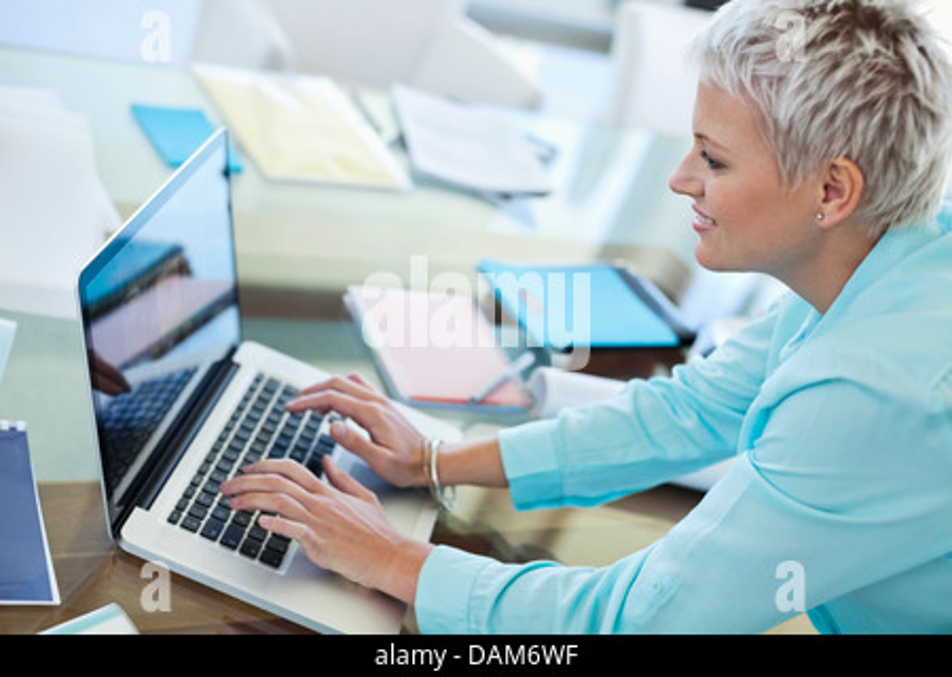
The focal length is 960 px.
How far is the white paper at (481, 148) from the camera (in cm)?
183.9
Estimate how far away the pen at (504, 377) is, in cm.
127.1
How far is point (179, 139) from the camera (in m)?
1.595
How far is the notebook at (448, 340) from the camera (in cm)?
129.5
